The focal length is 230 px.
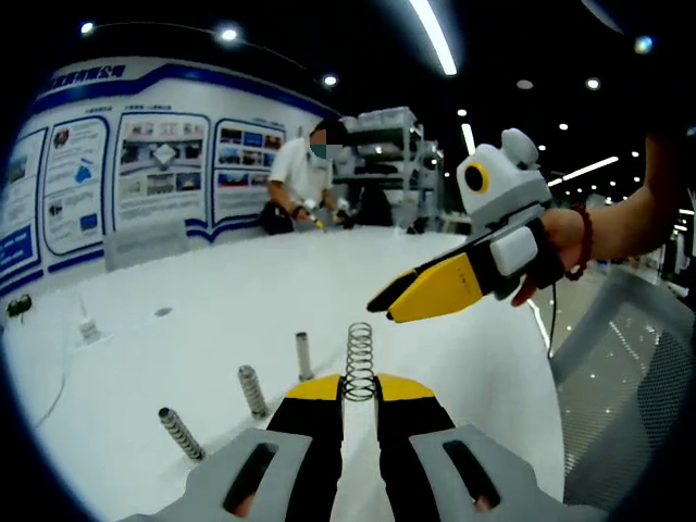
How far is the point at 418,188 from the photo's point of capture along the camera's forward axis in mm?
3053

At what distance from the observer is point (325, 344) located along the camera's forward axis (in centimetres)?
29.4

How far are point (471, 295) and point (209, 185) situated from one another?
7.801 feet

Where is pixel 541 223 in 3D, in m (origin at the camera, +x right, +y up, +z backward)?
(0.130, 0.030, -0.119)

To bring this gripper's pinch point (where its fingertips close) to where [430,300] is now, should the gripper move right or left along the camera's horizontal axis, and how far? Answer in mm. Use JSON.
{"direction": "right", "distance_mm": 38}

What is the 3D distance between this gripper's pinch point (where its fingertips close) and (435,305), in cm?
5.6

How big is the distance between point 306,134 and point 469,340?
3.219m

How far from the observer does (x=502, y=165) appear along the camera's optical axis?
5.41 inches

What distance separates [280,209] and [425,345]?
1503 mm

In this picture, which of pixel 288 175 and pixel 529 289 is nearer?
pixel 529 289

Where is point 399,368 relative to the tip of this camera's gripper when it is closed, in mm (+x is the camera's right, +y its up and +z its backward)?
(51, -60, -132)

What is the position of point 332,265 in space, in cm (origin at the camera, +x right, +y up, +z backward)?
(-6.1, 0.2, -66.6)

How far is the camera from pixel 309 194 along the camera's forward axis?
1434mm

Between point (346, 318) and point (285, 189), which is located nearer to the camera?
point (346, 318)

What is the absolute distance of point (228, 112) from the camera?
172.7cm

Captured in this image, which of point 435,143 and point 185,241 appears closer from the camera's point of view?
point 185,241

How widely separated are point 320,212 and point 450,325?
1.321 metres

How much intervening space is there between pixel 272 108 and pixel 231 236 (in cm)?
161.0

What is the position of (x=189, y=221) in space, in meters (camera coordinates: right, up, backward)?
(-1.517, 0.419, -1.721)

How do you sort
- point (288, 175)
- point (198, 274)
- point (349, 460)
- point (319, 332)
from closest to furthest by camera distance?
1. point (349, 460)
2. point (319, 332)
3. point (198, 274)
4. point (288, 175)

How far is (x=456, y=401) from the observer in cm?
18.7

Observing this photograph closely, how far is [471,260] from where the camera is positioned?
115mm

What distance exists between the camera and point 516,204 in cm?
13.7

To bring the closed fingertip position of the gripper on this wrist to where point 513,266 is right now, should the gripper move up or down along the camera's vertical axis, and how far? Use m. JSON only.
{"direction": "up", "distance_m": 0.058}

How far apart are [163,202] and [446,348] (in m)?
2.224

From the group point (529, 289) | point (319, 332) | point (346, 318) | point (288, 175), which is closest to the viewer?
point (529, 289)

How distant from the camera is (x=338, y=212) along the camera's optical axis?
1538 millimetres
